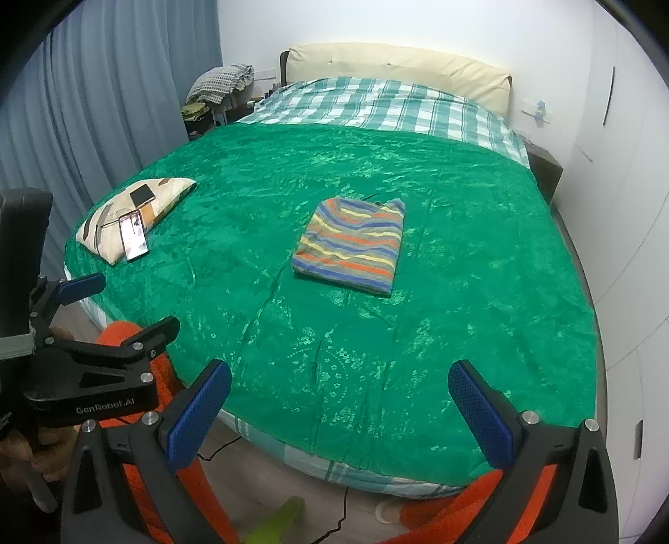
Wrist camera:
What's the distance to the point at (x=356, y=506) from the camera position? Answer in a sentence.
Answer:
Its depth is about 20.4 inches.
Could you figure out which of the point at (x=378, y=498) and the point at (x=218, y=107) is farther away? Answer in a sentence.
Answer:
It's the point at (x=218, y=107).
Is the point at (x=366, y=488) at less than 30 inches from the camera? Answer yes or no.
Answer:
yes
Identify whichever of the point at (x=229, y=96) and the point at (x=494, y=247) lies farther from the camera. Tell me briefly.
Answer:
the point at (x=229, y=96)
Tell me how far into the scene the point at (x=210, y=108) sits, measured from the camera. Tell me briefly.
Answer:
About 66.9 inches from the camera.
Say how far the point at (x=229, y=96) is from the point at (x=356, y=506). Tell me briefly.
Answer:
Close to 109.6 inches.
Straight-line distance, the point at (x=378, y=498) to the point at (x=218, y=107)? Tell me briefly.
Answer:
Just about 108.8 inches.
